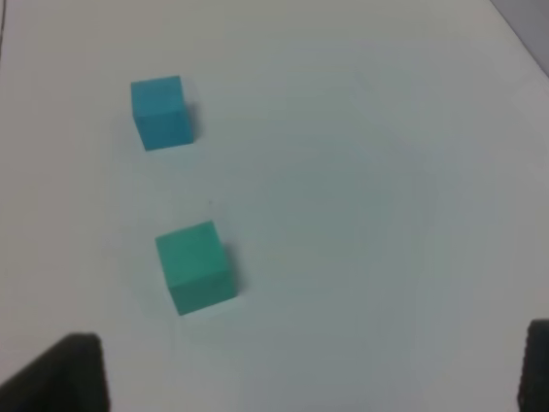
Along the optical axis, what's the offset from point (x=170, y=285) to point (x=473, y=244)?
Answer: Around 2.3 inches deeper.
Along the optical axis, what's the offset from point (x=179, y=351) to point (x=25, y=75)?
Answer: Around 6.6 inches deeper.
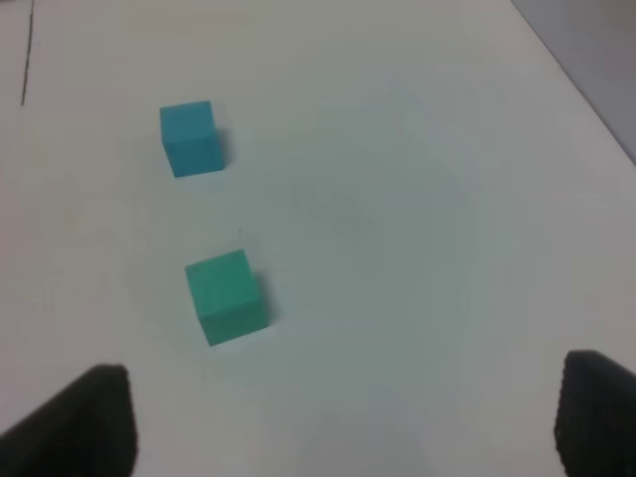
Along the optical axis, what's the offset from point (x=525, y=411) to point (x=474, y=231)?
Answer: Around 3.2 inches deeper.
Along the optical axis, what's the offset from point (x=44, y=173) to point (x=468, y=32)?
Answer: Around 4.2 inches deeper.
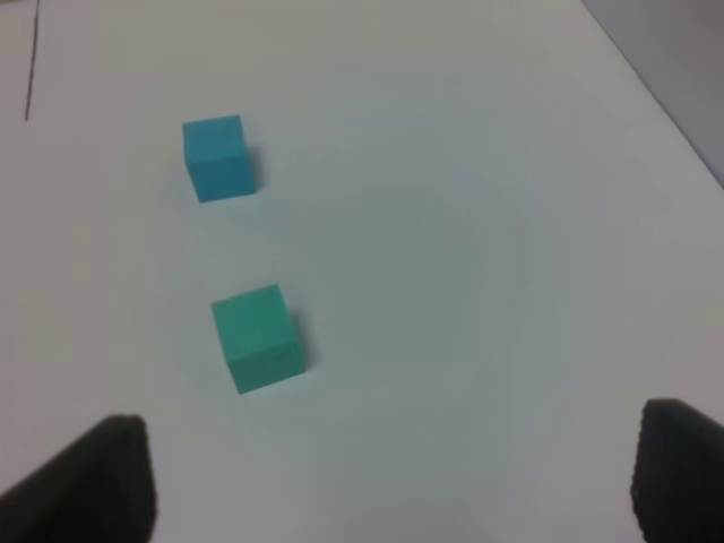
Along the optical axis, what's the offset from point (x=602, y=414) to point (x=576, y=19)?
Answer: Around 8.8 inches deeper.
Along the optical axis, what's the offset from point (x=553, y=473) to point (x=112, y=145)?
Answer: Around 6.1 inches deeper.
